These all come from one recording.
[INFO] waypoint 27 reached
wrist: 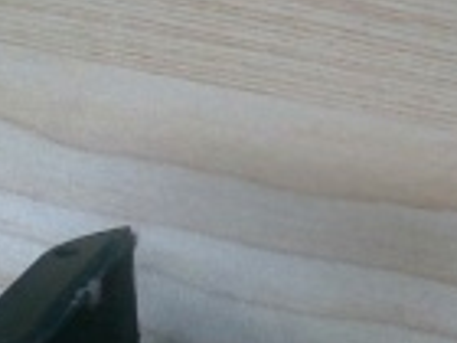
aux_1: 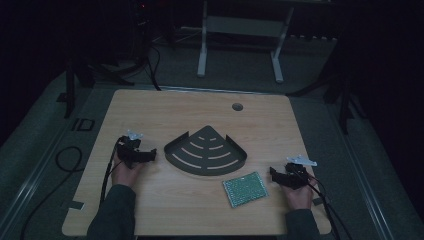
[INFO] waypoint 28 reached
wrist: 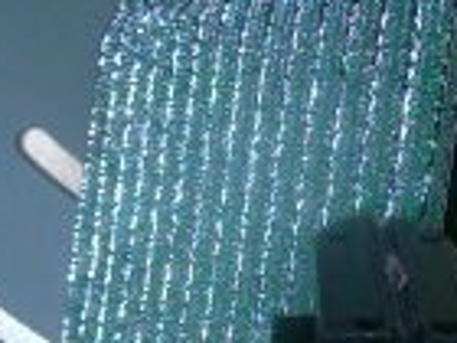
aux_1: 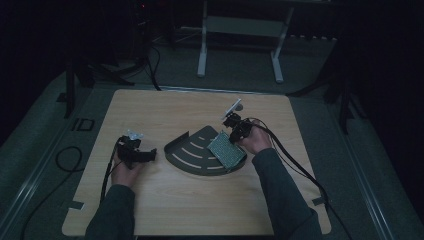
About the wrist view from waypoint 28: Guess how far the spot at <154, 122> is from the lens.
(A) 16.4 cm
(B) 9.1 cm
A
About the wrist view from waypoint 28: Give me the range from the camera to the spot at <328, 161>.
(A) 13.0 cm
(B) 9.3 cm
A
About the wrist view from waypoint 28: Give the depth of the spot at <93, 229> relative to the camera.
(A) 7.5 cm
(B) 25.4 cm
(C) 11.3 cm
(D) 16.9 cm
D
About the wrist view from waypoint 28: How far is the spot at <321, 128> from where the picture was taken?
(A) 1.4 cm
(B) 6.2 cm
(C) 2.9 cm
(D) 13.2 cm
D
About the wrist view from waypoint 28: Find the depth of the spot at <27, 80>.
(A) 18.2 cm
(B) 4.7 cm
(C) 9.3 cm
A
